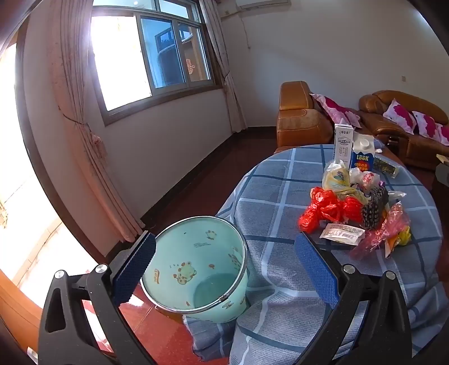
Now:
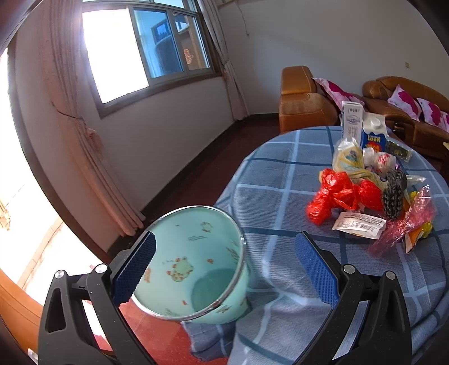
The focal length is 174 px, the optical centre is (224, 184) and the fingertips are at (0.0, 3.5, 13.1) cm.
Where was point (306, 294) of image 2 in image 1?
[296, 287]
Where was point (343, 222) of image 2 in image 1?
[328, 232]
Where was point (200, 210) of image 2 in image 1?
[206, 219]
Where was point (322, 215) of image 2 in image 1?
[311, 226]
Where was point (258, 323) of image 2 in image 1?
[257, 316]
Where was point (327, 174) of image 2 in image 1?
[316, 192]
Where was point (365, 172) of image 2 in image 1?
[351, 190]
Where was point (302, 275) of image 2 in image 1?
[293, 272]
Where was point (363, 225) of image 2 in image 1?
[344, 234]
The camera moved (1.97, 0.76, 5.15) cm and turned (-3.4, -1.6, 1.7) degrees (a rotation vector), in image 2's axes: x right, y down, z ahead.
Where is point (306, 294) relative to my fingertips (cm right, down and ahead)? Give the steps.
Match in image 1: (296, 287)
Lens distortion: large, but it mostly cancels out here
Corrected for the turn = (296, 287) rotated by (3.4, 1.6, -1.7) degrees = (302, 272)
Parallax in y = 272 - 294 = -22 px
Pixels from centre = 272 - 184 = 88 px
Depth = (focal length · move down - pixels from centre · move ahead) / parallax = (174 · 0.76 - 88 · 5.15) / (-22) = (132.24 - 453.2) / (-22) = -320.96 / (-22) = 14.6 cm
Right of the camera ≈ 8.9 cm
Down from the camera ≈ 11.9 cm
From the fingertips = (right, down, depth) - fingertips = (8.9, 11.9, 14.6) - (0.0, 3.5, 13.1) = (8.9, 8.4, 1.5) cm
Would the fingertips close on that exact spot? no
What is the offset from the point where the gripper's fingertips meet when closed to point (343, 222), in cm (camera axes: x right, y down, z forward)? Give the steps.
Match in image 1: (328, 232)
Lens distortion: too large to triangulate
Estimated depth ≈ 20.6 cm
Right of the camera ≈ 17.4 cm
Down from the camera ≈ 5.6 cm
From the fingertips = (right, down, depth) - fingertips = (17.4, 5.6, 20.6) - (0.0, 3.5, 13.1) = (17.4, 2.1, 7.5) cm
Would the fingertips close on that exact spot? no
